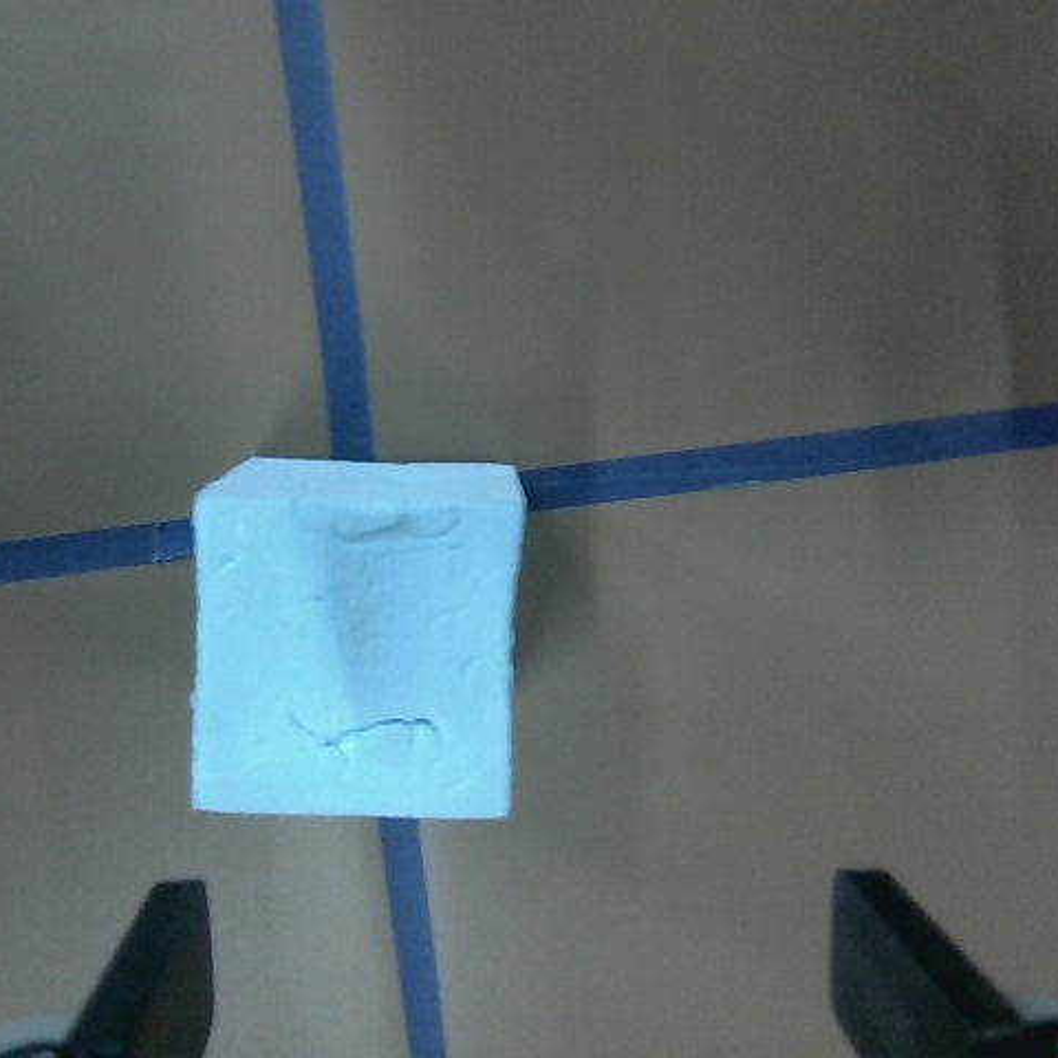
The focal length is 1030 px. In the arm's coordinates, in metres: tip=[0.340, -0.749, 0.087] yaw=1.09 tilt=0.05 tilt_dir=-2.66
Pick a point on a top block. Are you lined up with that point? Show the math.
Top block: at (358, 583)
Where the gripper would land: (509, 825)
Error right in the image: about -0.026 m
Error up in the image: about 0.046 m
Image right, in the arm's axes = (cos(yaw), sin(yaw)) = (cos(1.09), sin(1.09)) = (0.462, 0.887)
Image up, in the arm's axes = (-sin(yaw), cos(yaw)) = (-0.887, 0.462)
Move = error right * image right + error up * image up = -0.026 * (0.462, 0.887) + 0.046 * (-0.887, 0.462) = (-0.053, -0.002) m
New position = tip + move = (0.340, -0.749) + (-0.053, -0.002) = (0.287, -0.751) m
Length of the move = sqrt((-0.053)^2 + (-0.002)^2) = 0.053 m
Lined up (within 0.02 m)? 0.053 >= 0.02, so no
